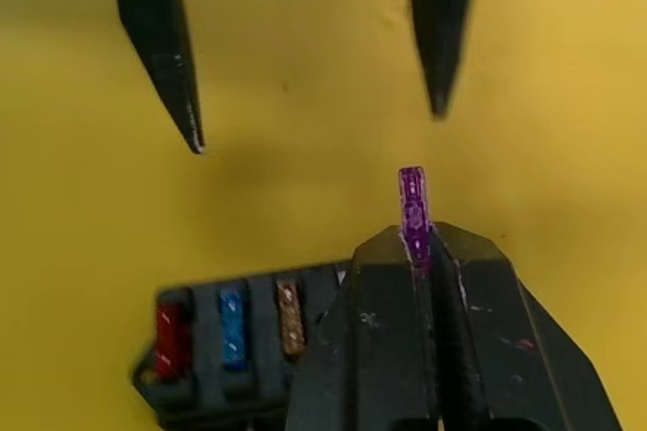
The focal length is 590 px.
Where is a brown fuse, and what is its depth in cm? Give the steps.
Pixel: (288, 302)
Edge pixels: (287, 280), (295, 356)
Size in the image = √((295 - 287)² + (356 - 280)²) = 76 px
Real size ≈ 2.0 cm
Distance = focal length × real size / size in the image = 590 × 2.0 / 76 = 15.5 cm
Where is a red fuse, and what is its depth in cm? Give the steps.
Pixel: (175, 334)
Edge pixels: (173, 303), (173, 378)
Size in the image = 378 - 303 = 75 px
Real size ≈ 1.9 cm
Distance = focal length × real size / size in the image = 590 × 1.9 / 75 = 14.9 cm
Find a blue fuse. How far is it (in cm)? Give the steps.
Pixel: (230, 297)
Edge pixels: (230, 287), (235, 369)
Size in the image = √((235 - 230)² + (369 - 287)²) = 82 px
Real size ≈ 2.1 cm
Distance = focal length × real size / size in the image = 590 × 2.1 / 82 = 15.1 cm
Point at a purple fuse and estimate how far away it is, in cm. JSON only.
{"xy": [416, 224], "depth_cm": 9.5}
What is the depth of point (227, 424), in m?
0.150
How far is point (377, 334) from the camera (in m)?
0.066
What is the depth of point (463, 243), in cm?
8.5
